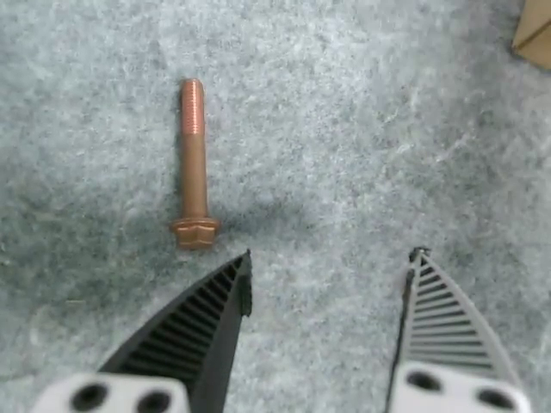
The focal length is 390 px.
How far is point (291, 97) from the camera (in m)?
0.18
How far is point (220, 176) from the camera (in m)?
0.17
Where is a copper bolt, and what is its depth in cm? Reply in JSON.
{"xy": [195, 163], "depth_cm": 16.3}
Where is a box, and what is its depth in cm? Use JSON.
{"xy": [536, 33], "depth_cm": 19.2}
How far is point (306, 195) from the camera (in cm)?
17.4
